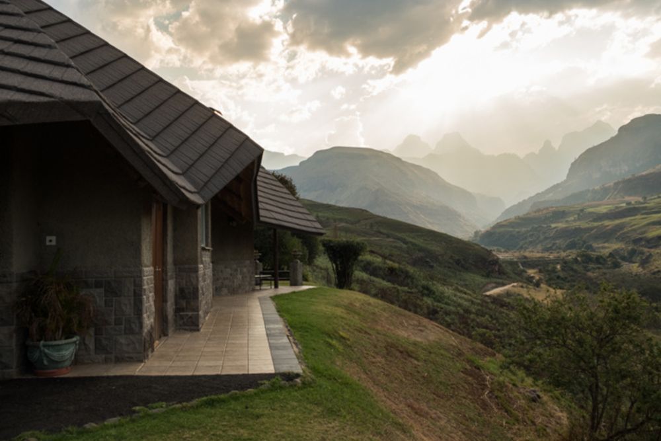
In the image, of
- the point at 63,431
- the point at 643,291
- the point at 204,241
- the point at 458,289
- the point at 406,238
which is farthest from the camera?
the point at 406,238

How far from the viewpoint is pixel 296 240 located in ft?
87.4

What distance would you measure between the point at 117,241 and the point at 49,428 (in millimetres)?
3138

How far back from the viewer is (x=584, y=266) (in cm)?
7281

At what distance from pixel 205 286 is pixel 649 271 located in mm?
78560

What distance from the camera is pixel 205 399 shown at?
604 centimetres

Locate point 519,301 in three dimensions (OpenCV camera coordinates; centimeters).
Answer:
(484, 206, 1262)

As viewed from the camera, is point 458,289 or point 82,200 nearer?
point 82,200

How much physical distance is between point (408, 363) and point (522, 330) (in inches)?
132

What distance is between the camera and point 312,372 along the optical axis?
7.64m

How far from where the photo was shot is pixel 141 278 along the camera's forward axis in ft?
25.3

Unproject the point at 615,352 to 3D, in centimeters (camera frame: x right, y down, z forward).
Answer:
(625, 289, 1084)

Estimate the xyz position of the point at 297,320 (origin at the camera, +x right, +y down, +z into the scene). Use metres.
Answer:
(-0.78, 2.38, 11.76)

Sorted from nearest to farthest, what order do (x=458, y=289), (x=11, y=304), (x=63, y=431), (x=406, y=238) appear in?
1. (x=63, y=431)
2. (x=11, y=304)
3. (x=458, y=289)
4. (x=406, y=238)

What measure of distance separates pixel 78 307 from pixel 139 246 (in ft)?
4.00

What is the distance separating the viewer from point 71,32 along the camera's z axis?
1062 cm

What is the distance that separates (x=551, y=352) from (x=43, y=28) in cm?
1315

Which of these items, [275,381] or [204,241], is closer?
[275,381]

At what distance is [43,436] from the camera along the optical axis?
493 cm

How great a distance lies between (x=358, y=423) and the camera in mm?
6430

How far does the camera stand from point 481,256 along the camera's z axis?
62.6 m

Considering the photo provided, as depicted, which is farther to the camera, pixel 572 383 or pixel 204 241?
pixel 204 241

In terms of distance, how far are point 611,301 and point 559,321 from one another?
126 cm
